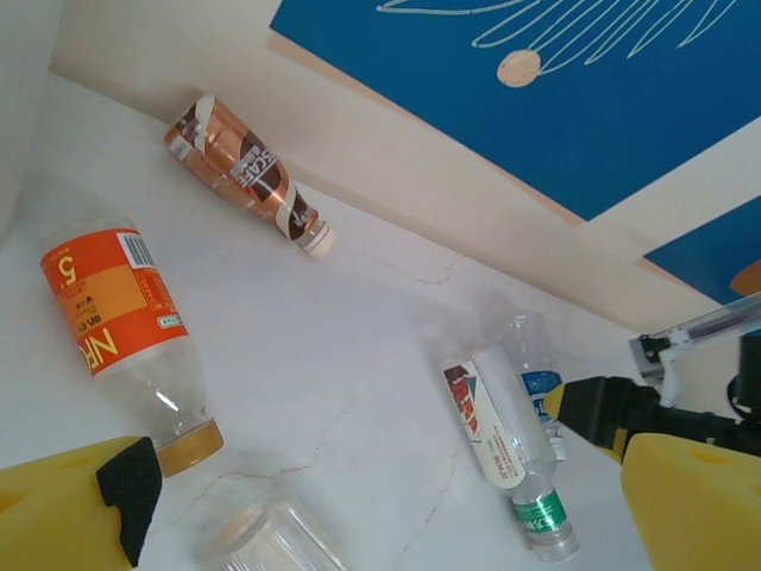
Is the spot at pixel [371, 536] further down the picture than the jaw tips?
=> yes
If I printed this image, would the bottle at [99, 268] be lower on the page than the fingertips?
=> no
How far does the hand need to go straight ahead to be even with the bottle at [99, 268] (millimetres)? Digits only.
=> 175
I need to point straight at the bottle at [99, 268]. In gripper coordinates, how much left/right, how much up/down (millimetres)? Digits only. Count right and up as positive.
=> (-165, -35)
